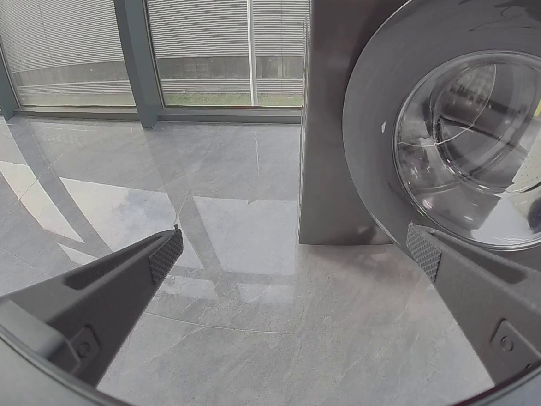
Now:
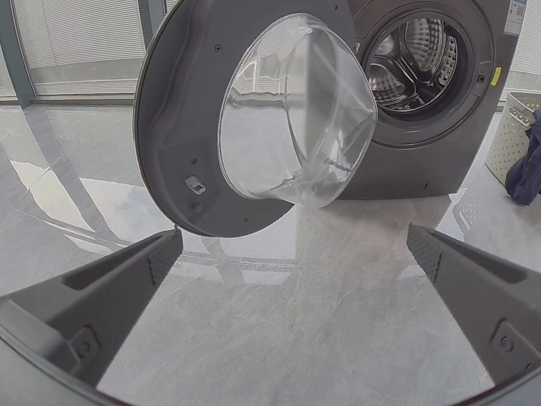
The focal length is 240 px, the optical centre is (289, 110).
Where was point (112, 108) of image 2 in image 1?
[95, 122]
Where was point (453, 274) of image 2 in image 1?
on the gripper
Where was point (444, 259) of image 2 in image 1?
on the gripper
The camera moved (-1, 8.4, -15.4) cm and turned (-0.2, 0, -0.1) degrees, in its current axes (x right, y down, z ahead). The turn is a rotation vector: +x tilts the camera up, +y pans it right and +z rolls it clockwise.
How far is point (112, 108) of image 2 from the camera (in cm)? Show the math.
In image 1: (95, 122)
Lens distortion: too large to triangulate
Estimated depth ≈ 135.3 cm
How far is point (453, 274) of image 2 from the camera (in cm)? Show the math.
In image 1: it moves with the camera, so can't triangulate
Estimated depth ≈ 6.2 cm
